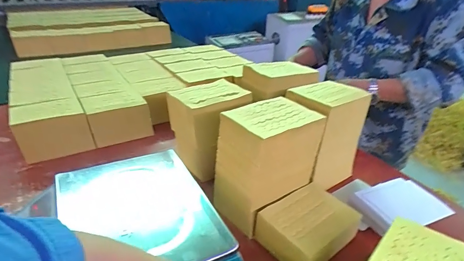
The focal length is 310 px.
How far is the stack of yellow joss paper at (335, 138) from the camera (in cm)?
72.6
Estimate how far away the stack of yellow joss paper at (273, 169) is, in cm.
61.9
